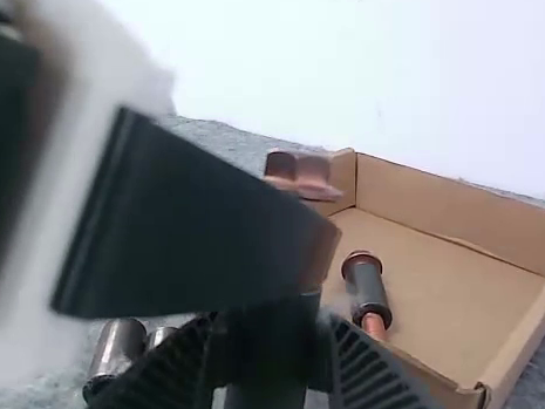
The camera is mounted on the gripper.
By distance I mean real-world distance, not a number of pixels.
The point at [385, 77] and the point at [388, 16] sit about 4.6 cm from each other.
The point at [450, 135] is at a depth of 41.5 cm.
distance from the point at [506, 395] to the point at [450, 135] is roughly 25.7 cm
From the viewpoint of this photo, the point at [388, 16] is 40.6 cm away.
